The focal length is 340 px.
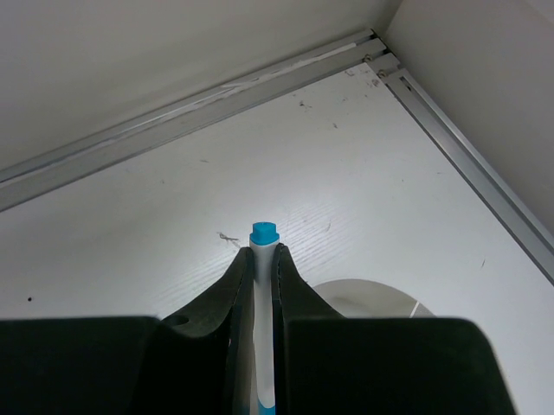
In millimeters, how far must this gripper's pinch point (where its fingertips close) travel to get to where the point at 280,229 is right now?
177

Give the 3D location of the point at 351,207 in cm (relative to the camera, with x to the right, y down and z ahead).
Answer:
(7.4, -0.2, 34.6)

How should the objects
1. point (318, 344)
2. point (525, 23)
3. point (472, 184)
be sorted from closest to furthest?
point (318, 344) < point (525, 23) < point (472, 184)

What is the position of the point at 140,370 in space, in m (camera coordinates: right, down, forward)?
(-0.016, 0.018, 0.038)

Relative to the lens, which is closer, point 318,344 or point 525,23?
point 318,344

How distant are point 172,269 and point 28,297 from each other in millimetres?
113

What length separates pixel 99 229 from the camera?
0.988 feet

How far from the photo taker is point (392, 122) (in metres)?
0.397

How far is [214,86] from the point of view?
0.391 meters

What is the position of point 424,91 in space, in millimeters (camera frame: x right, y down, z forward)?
(194, -159, 453)

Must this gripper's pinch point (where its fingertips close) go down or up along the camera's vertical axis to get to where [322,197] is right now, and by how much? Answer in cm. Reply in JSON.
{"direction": "up", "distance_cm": 3.2}

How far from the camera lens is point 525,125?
369 mm

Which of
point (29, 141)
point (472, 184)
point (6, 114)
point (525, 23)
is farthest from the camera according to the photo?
point (472, 184)

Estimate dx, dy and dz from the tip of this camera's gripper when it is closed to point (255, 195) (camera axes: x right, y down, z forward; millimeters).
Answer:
(-17, -33, 187)

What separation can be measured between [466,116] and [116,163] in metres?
0.406

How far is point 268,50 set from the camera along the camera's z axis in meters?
0.392

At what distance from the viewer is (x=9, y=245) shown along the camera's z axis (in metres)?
0.285

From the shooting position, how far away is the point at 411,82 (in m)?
0.447

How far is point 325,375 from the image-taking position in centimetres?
3.2

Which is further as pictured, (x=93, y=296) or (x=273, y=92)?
(x=273, y=92)

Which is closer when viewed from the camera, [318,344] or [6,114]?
[318,344]

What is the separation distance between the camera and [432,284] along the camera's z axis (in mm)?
327

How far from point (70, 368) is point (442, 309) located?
346mm

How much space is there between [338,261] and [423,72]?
294 millimetres

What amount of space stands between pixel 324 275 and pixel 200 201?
13.5cm

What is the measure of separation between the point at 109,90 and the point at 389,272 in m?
0.310

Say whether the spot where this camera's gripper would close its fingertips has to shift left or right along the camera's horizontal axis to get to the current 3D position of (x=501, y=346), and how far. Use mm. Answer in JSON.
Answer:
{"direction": "right", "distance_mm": 26}
